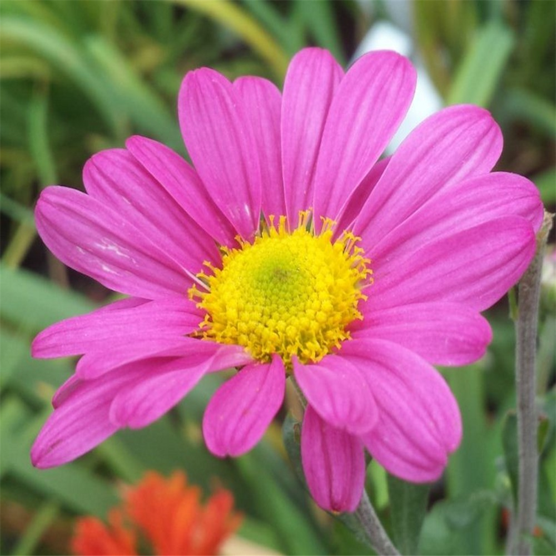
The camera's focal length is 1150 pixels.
* **the flower head @ <292, 270> width (real):** 0.05 m
